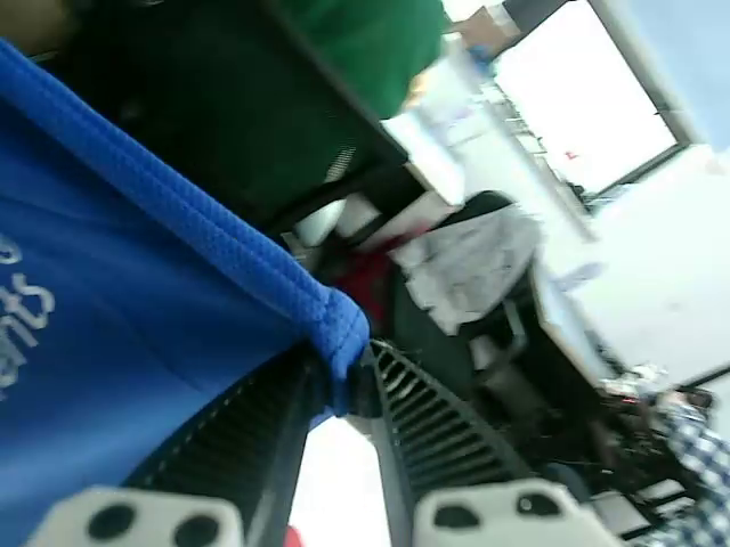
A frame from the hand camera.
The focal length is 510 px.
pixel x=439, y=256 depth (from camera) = 5.9 ft
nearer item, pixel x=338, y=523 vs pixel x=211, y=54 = pixel x=338, y=523
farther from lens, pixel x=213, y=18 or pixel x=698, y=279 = pixel x=698, y=279
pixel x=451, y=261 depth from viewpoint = 5.9 ft
